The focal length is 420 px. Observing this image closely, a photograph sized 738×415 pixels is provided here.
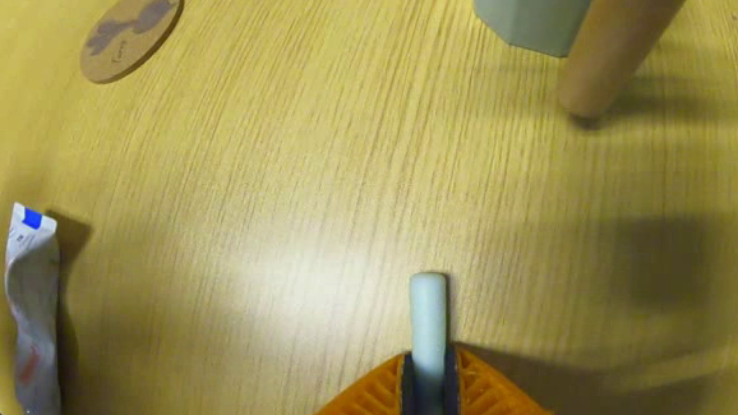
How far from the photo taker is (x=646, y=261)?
0.134m

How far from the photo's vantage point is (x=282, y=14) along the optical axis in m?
0.192

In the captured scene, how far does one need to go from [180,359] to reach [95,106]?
174mm

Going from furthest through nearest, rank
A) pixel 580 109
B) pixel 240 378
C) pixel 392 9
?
1. pixel 392 9
2. pixel 240 378
3. pixel 580 109

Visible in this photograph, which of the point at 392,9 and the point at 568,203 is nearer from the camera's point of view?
the point at 568,203

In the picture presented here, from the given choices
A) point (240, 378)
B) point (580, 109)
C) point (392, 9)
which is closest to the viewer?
point (580, 109)

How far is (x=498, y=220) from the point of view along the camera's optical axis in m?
0.150

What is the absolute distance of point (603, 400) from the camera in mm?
126

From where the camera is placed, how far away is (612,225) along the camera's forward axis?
140mm

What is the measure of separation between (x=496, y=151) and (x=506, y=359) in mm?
93

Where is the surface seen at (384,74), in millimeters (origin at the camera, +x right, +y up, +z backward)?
(6, 66, -172)

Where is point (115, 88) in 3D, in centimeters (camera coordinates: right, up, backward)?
(-15.7, 7.8, -20.5)

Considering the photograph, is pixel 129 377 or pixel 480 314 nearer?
pixel 480 314

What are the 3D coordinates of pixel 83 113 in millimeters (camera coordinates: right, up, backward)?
(-185, 64, -208)

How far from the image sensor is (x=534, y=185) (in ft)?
0.491

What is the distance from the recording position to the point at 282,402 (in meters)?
0.152

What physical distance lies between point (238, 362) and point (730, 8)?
13.48 inches

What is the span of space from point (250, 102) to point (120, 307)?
13.3 centimetres

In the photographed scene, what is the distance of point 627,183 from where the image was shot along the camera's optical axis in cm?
14.2

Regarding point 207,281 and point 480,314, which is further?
point 207,281

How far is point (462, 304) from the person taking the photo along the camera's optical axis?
14.6 centimetres

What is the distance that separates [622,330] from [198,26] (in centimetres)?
27.3

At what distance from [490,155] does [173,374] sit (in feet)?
0.598
